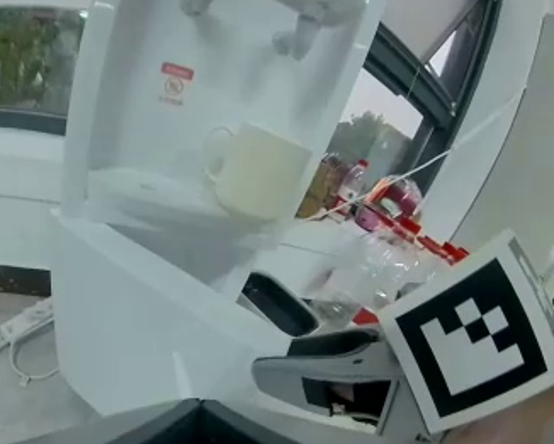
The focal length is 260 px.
the depth at the surface at (192,82) (inches)? No need to be exact.
Answer: 11 inches.
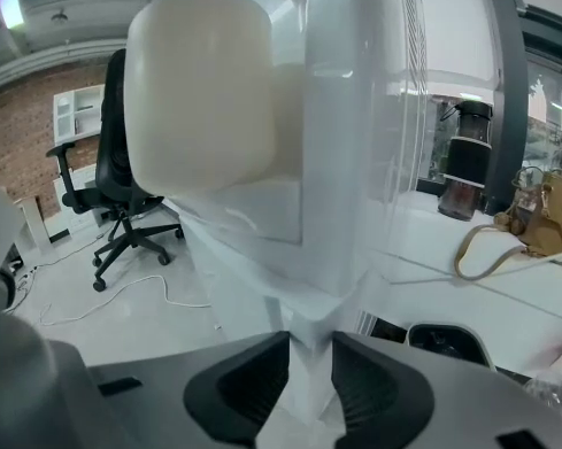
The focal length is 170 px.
the depth at the surface at (463,232) (inches)? No need to be exact.
Answer: 9 inches.
